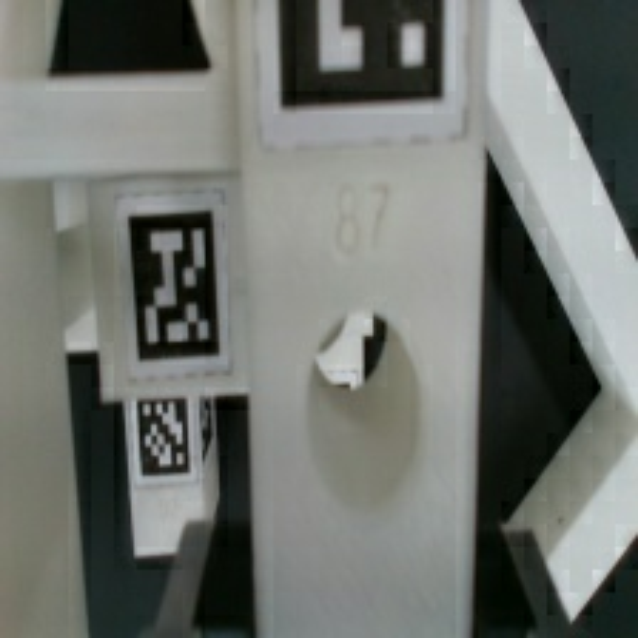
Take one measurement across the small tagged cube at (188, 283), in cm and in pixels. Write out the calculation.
Actual span ≈ 2.7 cm
Edge pixels: (126, 288), (225, 281)
Span in the image = √((225 - 126)² + (288 - 281)²) = 99 px
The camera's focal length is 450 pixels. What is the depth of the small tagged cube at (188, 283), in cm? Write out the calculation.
Depth = focal length × actual span / span in the image = 450 × 2.7 / 99 = 12.3 cm
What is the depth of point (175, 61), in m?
0.20
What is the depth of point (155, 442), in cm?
20.8
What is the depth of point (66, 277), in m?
0.14
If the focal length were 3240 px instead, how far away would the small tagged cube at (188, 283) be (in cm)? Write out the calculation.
Depth = focal length × actual span / span in the image = 3240 × 2.7 / 99 = 88.4 cm
